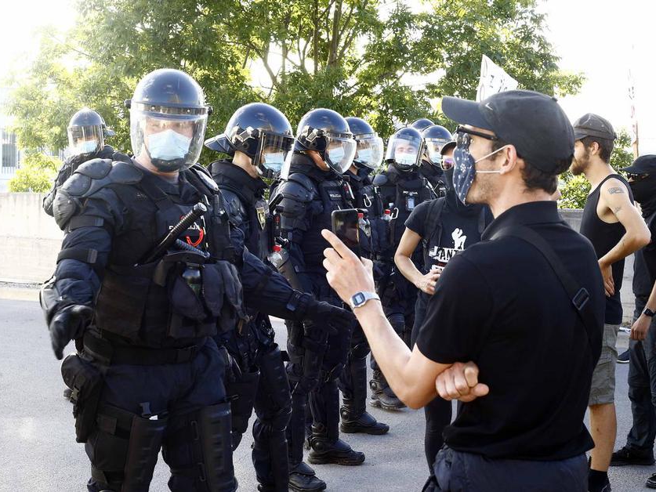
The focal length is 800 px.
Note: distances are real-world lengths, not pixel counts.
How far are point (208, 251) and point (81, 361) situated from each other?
732mm

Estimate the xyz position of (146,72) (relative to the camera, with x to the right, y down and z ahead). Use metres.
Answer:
(-3.40, -3.25, 14.99)

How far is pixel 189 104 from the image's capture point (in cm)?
352

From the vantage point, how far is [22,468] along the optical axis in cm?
529

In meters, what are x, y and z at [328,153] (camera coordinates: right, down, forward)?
(0.00, -0.66, 5.70)

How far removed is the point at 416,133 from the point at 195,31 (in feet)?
27.1

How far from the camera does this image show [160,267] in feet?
10.6

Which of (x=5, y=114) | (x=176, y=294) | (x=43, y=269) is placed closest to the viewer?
(x=176, y=294)

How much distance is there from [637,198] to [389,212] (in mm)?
2758

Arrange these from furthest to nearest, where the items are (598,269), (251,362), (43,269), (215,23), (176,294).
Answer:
(215,23) > (43,269) > (251,362) > (176,294) > (598,269)

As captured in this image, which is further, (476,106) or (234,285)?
(234,285)

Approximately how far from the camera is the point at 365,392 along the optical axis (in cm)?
631

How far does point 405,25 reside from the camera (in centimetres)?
1616

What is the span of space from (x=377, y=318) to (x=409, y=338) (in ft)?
17.9

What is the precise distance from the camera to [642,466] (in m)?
5.42

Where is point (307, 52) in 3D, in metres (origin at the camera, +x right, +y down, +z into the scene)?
(-0.45, -4.33, 17.86)

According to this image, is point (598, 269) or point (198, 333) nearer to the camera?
point (598, 269)

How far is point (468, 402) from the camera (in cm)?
215

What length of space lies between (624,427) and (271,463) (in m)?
3.12

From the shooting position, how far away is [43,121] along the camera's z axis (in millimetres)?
18001

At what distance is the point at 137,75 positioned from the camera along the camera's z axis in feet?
49.6

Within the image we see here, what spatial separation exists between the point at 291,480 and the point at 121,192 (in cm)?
255

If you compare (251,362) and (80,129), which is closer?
(251,362)
